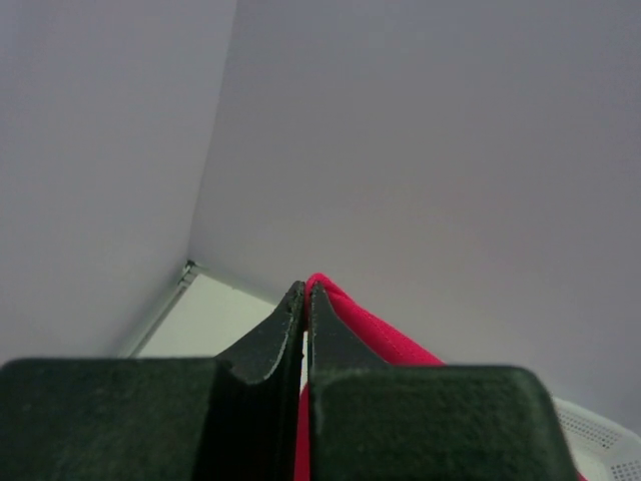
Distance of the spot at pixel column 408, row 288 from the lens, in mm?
876 mm.
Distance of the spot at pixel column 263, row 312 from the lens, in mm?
929 mm.
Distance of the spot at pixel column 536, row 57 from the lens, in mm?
585 mm.
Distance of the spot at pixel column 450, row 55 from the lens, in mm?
609 mm.
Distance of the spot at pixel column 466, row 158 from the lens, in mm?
694 mm.
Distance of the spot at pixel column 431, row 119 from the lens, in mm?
670 mm.
